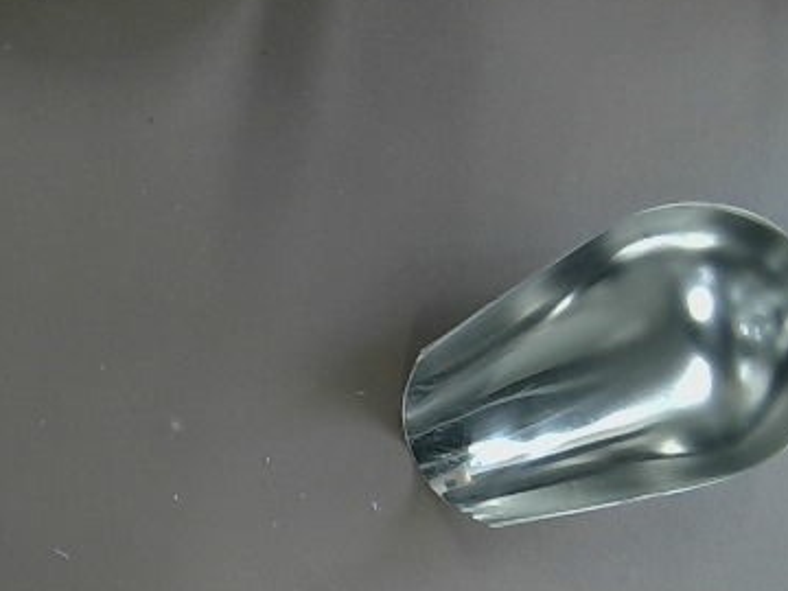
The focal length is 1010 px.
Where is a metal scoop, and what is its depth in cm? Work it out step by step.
Pixel: (627, 362)
Opposite edges: (667, 207), (722, 477)
Size in pixels = sqrt((722 - 667)^2 + (477 - 207)^2) = 276 px
Actual size ≈ 9.8 cm
Distance from the camera = focal length * actual size / size in pixels = 1010 * 9.8 / 276 = 35.9 cm
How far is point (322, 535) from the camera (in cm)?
38.1
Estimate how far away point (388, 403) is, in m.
0.39
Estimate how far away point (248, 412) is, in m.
0.38
